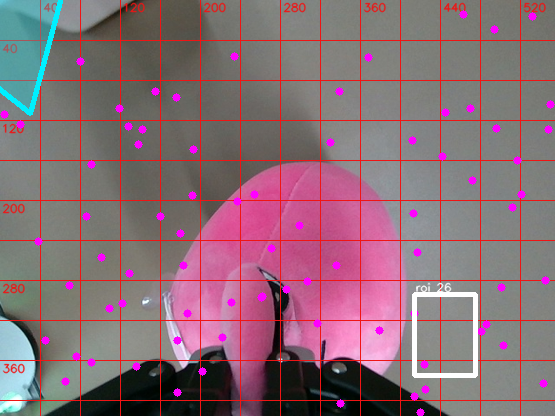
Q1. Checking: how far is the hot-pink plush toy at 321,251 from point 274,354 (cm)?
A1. 7.5 cm

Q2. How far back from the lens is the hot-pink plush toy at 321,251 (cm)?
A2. 18.5 cm

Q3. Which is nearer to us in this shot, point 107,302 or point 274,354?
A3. point 274,354

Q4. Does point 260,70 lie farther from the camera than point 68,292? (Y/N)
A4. N

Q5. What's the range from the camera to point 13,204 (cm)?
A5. 53.9 cm

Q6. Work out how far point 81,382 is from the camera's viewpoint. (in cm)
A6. 55.6 cm

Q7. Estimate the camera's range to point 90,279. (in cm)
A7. 52.9 cm

